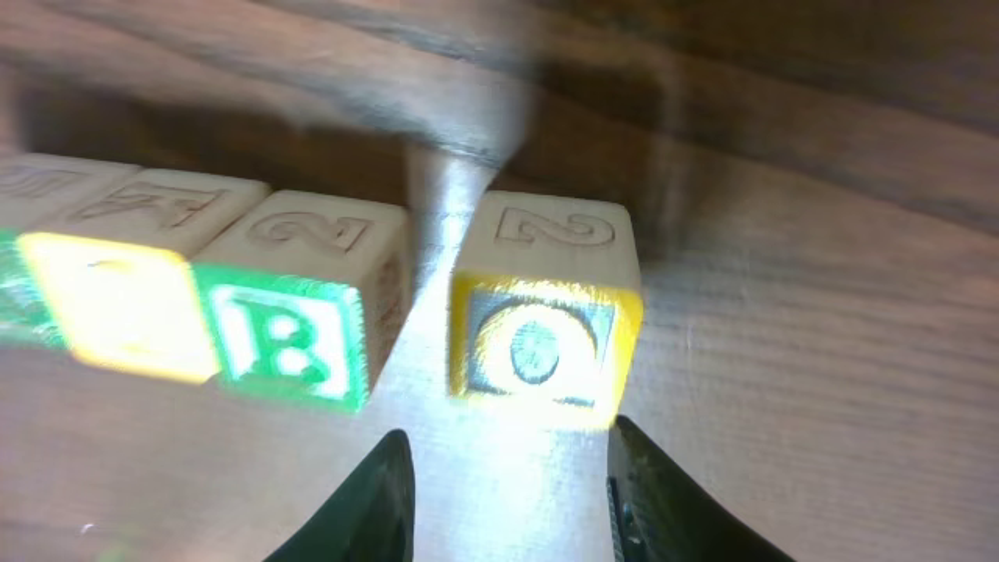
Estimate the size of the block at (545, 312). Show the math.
Physical size ≈ 4.2 cm
Edge pixels: (533, 421), (558, 196)
Size in pixels = √((558 - 533)² + (421 - 196)²) = 226 px
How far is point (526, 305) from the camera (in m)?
0.077
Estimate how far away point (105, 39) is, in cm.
9.6
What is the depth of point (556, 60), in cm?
8.6
